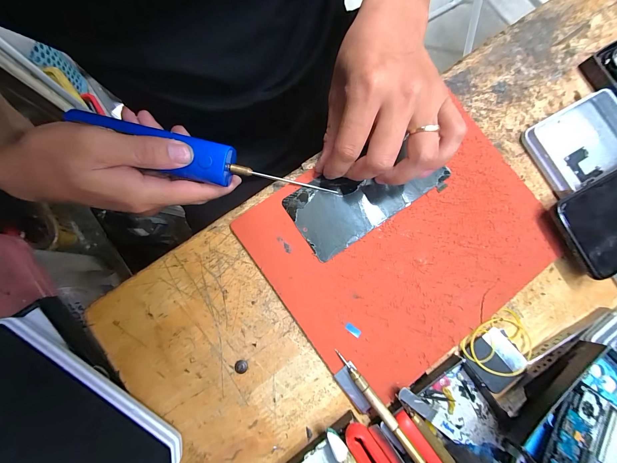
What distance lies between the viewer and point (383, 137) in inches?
7.48

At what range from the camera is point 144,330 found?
0.22 meters

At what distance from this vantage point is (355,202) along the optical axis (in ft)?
0.80

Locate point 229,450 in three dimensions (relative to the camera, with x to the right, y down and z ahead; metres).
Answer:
(-0.064, 0.177, 0.212)

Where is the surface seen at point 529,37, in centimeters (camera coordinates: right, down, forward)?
(24.0, -21.1, 28.4)

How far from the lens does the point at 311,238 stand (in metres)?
0.24

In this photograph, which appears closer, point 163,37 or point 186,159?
point 186,159

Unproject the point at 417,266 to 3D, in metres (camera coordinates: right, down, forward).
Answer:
(0.101, 0.032, 0.240)

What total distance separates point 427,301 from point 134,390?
0.849 ft

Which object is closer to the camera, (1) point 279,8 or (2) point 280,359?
(2) point 280,359

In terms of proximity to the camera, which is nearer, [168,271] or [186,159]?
[186,159]

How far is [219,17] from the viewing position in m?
0.26

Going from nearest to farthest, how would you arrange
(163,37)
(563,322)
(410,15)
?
(410,15) < (563,322) < (163,37)

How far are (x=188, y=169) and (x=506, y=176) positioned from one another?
11.73 inches

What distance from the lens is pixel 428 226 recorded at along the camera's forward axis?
0.24 m

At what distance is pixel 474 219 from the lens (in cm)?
24.9

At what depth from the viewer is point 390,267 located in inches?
9.37

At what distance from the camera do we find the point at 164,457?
19.8 centimetres

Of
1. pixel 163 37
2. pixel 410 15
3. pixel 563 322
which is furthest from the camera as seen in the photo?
pixel 163 37

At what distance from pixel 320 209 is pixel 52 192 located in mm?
207

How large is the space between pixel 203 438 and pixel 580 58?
521 mm

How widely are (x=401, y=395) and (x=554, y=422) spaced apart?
0.337 feet

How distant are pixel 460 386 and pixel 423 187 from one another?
179 millimetres
